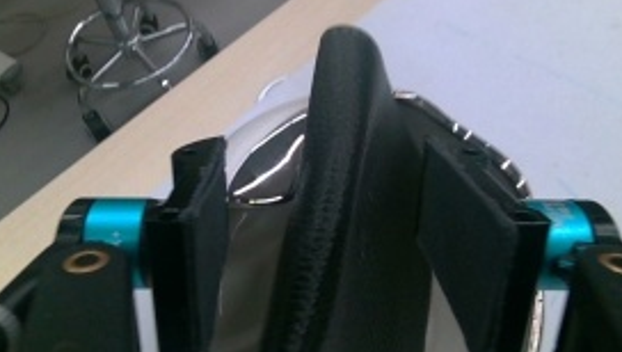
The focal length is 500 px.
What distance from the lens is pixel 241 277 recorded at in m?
0.16

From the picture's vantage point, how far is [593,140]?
0.962 feet

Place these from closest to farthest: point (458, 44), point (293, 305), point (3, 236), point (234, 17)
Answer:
1. point (293, 305)
2. point (3, 236)
3. point (458, 44)
4. point (234, 17)

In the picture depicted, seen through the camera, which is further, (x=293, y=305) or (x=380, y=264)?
(x=380, y=264)

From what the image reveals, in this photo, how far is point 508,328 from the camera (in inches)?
3.17

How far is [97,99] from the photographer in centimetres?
118.6

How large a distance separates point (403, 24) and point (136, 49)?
3.118ft

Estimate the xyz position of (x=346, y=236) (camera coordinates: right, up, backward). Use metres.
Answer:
(0.008, -0.015, -0.122)

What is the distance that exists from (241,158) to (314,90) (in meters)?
0.03

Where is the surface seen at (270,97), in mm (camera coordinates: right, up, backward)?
(-28, 55, -344)

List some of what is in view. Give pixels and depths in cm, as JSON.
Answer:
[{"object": "shiny round metal bowl", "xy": [254, 179], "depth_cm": 15.5}, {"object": "black textured leather wallet", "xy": [357, 232], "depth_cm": 12.8}]

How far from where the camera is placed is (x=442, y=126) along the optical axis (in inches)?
7.58

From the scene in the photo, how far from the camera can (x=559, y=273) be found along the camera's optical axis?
8.4cm

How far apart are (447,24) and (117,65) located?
105.0 centimetres

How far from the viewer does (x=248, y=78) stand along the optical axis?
362mm

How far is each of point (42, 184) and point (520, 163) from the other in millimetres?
1096

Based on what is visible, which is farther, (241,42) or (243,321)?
(241,42)

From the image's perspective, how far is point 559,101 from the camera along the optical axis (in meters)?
0.31
